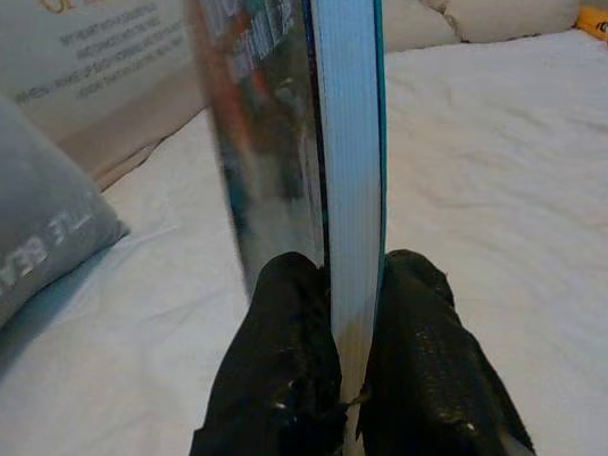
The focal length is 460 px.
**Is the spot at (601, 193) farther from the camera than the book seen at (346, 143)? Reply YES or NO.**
YES

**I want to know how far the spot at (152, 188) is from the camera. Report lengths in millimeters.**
approx. 593mm

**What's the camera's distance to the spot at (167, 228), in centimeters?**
approx. 50.0cm

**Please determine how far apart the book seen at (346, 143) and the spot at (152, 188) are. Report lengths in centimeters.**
approx. 56.4cm

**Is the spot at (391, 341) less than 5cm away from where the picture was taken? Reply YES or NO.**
NO

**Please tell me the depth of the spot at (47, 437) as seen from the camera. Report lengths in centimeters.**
approx. 29.1cm

